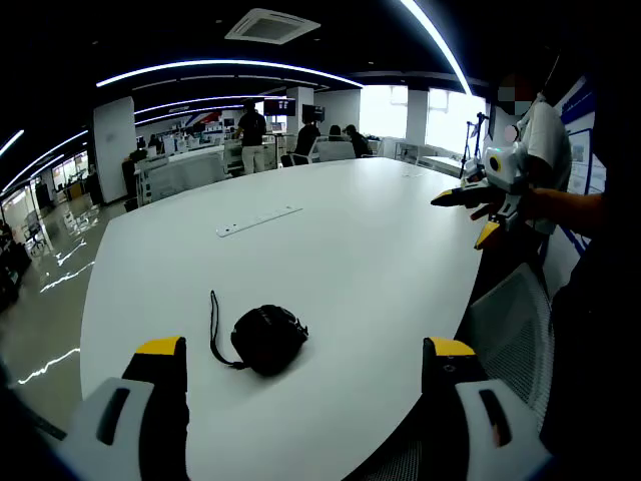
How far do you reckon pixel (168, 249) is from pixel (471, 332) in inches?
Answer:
29.8 in
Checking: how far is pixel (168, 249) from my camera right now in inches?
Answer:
19.2 in
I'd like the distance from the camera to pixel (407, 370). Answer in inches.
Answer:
9.6 in
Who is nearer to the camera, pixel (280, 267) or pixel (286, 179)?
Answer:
Pixel (280, 267)
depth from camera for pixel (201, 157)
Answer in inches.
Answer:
39.4 in
